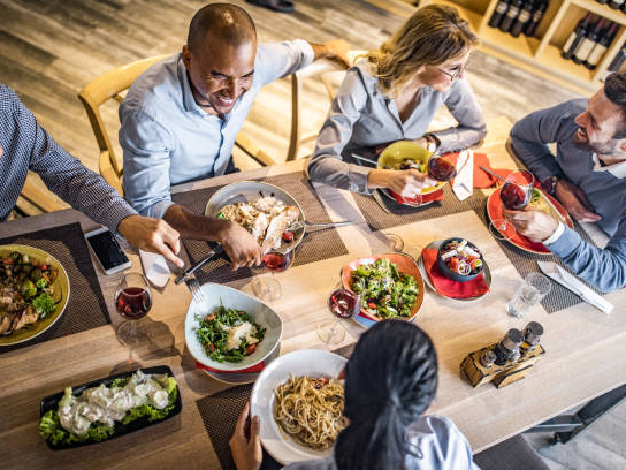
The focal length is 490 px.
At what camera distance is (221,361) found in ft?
4.52

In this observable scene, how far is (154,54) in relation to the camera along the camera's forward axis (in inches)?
144

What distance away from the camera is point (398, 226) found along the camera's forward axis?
1815mm

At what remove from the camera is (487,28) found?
426 centimetres

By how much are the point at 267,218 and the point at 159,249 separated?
0.37 m

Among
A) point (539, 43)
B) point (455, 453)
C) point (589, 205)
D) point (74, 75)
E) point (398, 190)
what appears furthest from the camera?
point (539, 43)

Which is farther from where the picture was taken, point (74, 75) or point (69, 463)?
point (74, 75)

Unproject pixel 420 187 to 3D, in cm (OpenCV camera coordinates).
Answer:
(39, -17, 176)

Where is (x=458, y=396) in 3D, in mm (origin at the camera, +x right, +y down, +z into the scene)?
(435, 483, 1466)

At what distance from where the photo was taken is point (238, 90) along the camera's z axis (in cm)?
163

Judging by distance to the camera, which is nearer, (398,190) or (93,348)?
(93,348)

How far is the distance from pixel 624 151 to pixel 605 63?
2.63 metres

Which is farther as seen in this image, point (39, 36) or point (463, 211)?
point (39, 36)

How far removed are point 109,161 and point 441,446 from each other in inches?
64.0

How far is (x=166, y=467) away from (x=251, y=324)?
433 mm

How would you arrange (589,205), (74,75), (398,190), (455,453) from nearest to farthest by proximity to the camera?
(455,453) < (398,190) < (589,205) < (74,75)

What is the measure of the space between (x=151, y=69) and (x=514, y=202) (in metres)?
1.40

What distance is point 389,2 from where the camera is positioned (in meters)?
4.41

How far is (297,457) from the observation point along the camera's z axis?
1250 millimetres

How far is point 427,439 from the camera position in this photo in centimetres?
121

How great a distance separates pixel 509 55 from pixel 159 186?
372cm

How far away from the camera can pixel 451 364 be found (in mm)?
1525

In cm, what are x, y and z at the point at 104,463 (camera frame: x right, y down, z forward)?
(-53, 57, 122)
